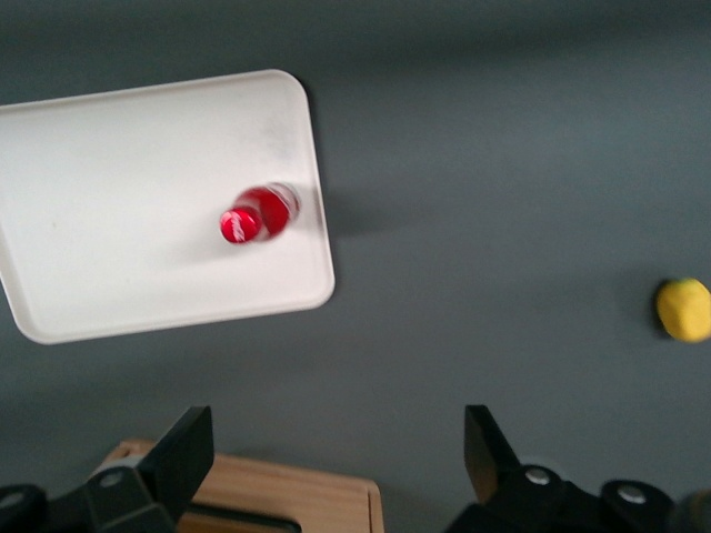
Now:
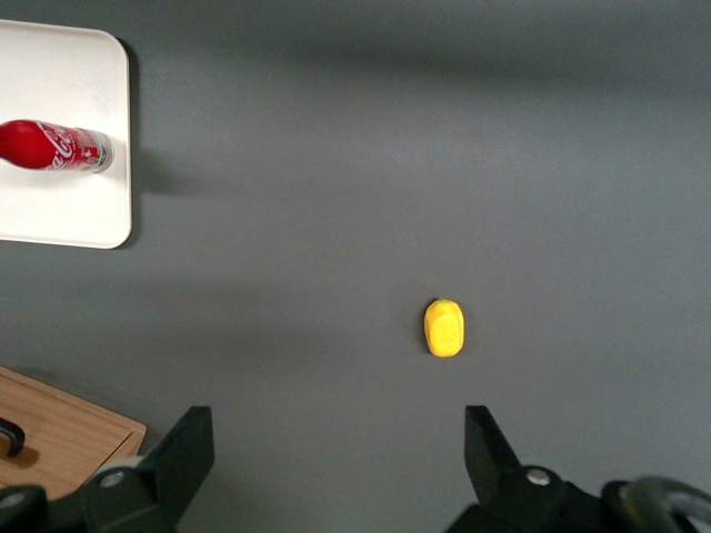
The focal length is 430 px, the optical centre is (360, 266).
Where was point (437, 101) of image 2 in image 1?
[646, 64]
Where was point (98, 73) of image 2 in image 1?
[272, 118]
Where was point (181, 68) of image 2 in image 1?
[361, 91]
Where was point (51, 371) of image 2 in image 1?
[267, 447]
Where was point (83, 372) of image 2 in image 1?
[301, 441]
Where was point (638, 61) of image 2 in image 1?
out of view
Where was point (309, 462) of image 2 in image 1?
hidden
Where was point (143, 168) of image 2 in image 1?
[335, 211]
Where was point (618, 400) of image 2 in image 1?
out of view
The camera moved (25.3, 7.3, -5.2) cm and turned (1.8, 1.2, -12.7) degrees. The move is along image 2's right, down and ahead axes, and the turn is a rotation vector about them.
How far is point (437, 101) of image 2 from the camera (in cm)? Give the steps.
Same point in image 1: (646, 64)
Lens distortion: small
With the camera's turn undone = (646, 64) rotated by (-1.8, -1.2, 12.7) degrees = (665, 148)
Disparity in x = 665 − 437 = 228 px
Pixels from centre = 665 − 360 = 305 px
Depth = (focal length × move right − pixels from centre × move ahead) ÷ disparity = (430 × 25.3 − 305 × (-5.2)) ÷ 228 = (10879 − (-1586)) ÷ 228 = 12465 ÷ 228 = 54.7 cm
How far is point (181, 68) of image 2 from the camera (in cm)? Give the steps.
Same point in image 1: (361, 91)
Lens distortion: small
With the camera's turn undone = (361, 91) rotated by (-1.8, -1.2, 12.7) degrees = (389, 110)
Disparity in x = 389 − 181 = 208 px
Pixels from centre = 389 − 360 = 29 px
Depth = (focal length × move right − pixels from centre × move ahead) ÷ disparity = (430 × 25.3 − 29 × (-5.2)) ÷ 208 = (10879 − (-150.8)) ÷ 208 = 11029.8 ÷ 208 = 53.0 cm
